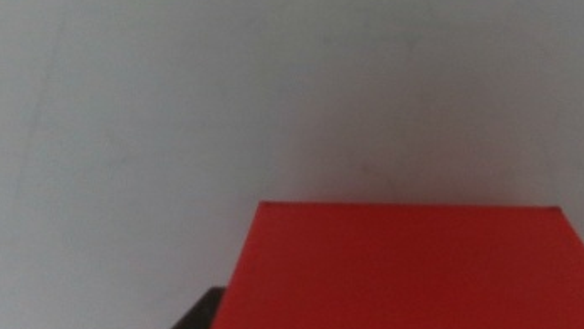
How far from the camera would you say the red cube near (432, 319) is? Roughly is fine.
Answer: 10 centimeters
Is the gap between the camera and the surface at (443, 96) smaller than 6 centimeters?
Answer: no
What is the distance between the camera and the surface at (183, 130)? Roughly is fine.
Answer: 14 centimeters
How far is it from the red cube near (432, 319) over to the surface at (73, 151)? Roughly is fine.
Answer: 7 centimeters
For this image, determine the depth of the surface at (73, 151). Roughly is fine.
Answer: 14 centimeters
